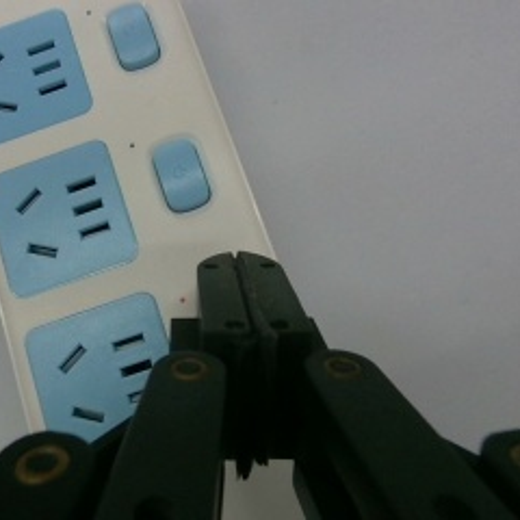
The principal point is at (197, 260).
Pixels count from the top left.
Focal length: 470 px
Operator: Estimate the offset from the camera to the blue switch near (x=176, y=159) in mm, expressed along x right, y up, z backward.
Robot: [-5, 26, -120]
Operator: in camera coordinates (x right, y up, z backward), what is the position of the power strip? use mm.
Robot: [-22, 15, -121]
